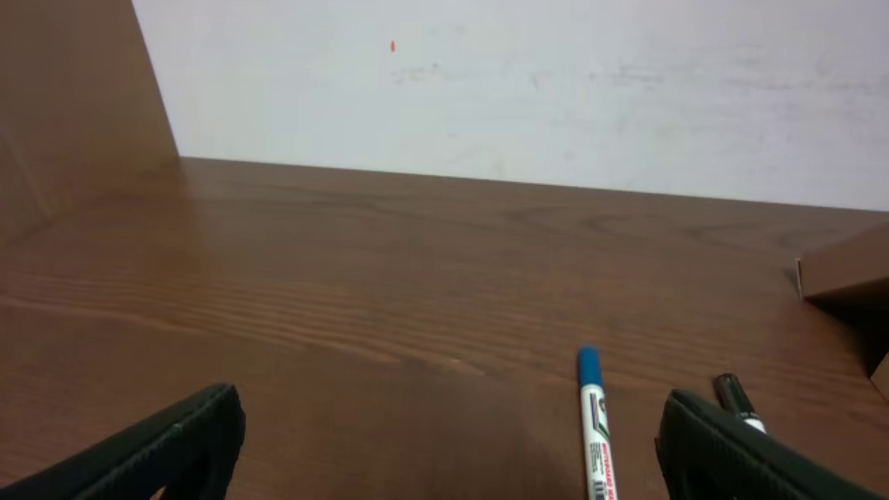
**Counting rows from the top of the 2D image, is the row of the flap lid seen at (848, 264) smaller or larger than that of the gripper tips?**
smaller

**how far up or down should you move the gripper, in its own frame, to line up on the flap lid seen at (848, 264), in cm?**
down: 9.7 cm

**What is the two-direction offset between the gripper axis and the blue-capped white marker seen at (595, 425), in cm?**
right: 8.9 cm / down: 14.0 cm

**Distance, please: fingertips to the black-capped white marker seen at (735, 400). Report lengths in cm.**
around 28.0 cm

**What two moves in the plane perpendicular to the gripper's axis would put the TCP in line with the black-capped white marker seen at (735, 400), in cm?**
right: 18.8 cm / down: 14.4 cm

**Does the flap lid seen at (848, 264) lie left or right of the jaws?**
right

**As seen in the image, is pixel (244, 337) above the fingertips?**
yes

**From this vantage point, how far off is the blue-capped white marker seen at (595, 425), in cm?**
around 26.9 cm

